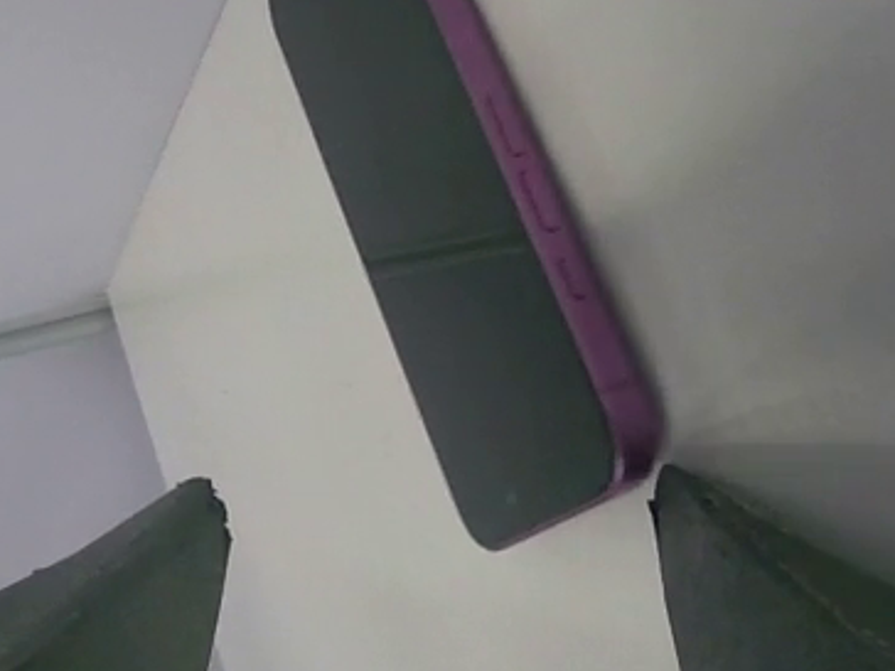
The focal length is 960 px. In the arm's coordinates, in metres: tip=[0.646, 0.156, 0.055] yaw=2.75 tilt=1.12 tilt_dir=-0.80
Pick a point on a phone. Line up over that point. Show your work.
Phone: pixel (537, 404)
Going straight down, the gripper lands at: (584, 441)
Gap right in the picture ≈ -0.015 m
Gap up in the picture ≈ -0.001 m
Picture right, in the arm's axes = (cos(yaw), sin(yaw)) = (cos(2.75), sin(2.75)) = (-0.924, 0.382)
Picture up, in the arm's axes = (-sin(yaw), cos(yaw)) = (-0.382, -0.924)
Move = gap right · picture right + gap up · picture up = -0.015 · (-0.924, 0.382) + (-0.001) · (-0.382, -0.924) = (0.014, -0.005) m
Target = tip + move = (0.646, 0.156) + (0.014, -0.005) = (0.660, 0.151) m
Distance to move = √(0.014² + (-0.005)²) = 0.015 m
Lined up before moving (within 0.02 m)? 0.015 < 0.02, so yes
